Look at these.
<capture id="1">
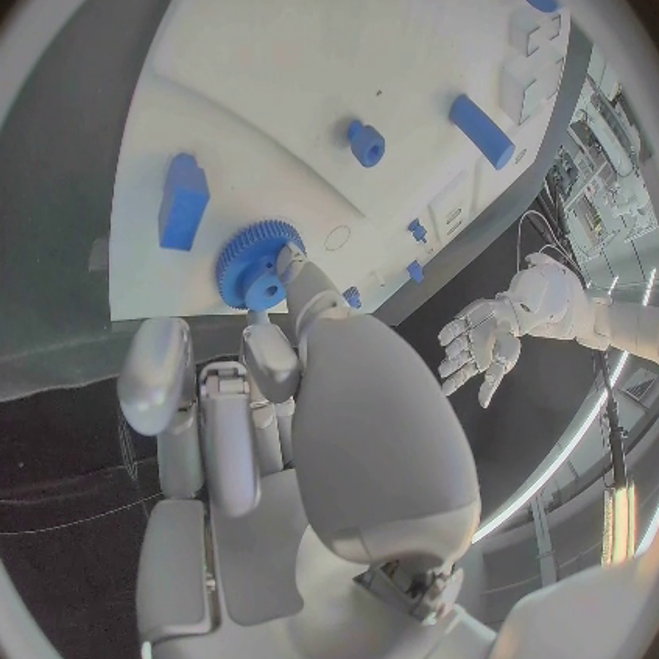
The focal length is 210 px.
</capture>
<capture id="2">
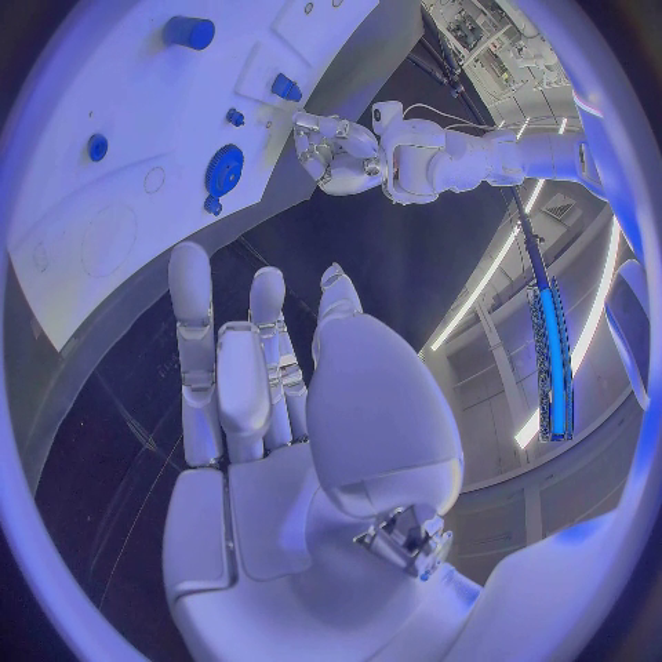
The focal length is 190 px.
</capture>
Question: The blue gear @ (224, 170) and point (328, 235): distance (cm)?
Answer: around 82.8 centimetres

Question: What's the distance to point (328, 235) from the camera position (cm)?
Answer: around 94.9 centimetres

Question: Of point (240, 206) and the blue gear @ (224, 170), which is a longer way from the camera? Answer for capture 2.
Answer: point (240, 206)

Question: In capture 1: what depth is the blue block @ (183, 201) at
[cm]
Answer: around 5.2 centimetres

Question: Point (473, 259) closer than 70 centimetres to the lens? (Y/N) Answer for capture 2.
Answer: N

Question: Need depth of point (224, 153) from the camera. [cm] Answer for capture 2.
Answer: around 16.3 centimetres

